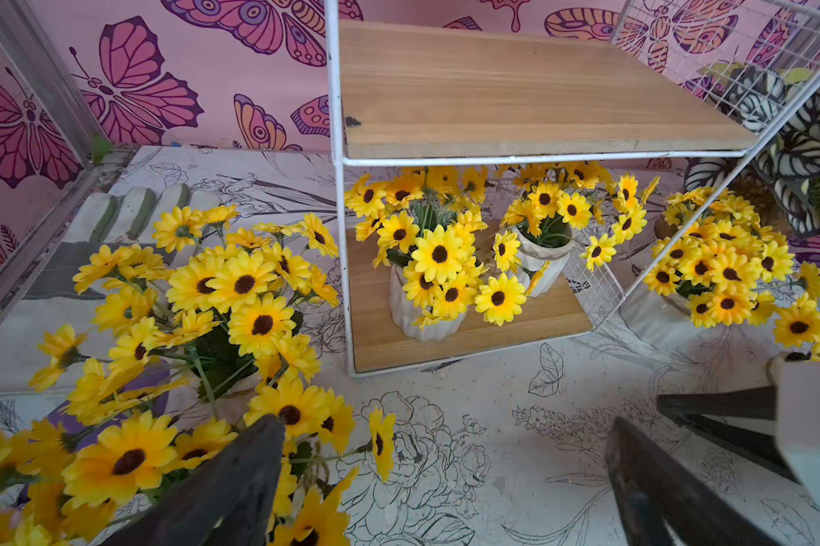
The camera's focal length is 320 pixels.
Input: Is the bottom board at x=552, y=315 sitting left or right of the fingertips?
Options: right | left
Output: right
Input: fingertips to the sunflower pot at x=403, y=309 under 20 cm?
Options: No | Yes
Output: No
Input: Estimate the distance between the camera and the bottom board at x=552, y=315.
Options: 40.4 cm | 8.8 cm | 18.9 cm
Output: 40.4 cm
